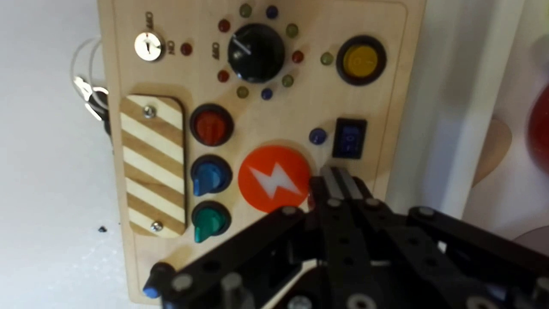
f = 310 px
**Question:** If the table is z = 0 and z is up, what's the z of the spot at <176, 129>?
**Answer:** approx. 3.3 cm

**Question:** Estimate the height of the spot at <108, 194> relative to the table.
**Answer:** approx. 0.0 cm

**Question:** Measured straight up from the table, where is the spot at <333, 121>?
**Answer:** approx. 2.9 cm

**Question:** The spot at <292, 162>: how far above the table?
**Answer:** approx. 3.2 cm

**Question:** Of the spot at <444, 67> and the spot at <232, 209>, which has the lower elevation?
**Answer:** the spot at <444, 67>

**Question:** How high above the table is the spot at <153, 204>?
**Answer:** approx. 3.4 cm

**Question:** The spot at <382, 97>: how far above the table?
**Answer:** approx. 2.8 cm

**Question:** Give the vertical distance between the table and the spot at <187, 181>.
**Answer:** approx. 3.1 cm

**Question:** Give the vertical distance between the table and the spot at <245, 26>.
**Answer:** approx. 3.2 cm

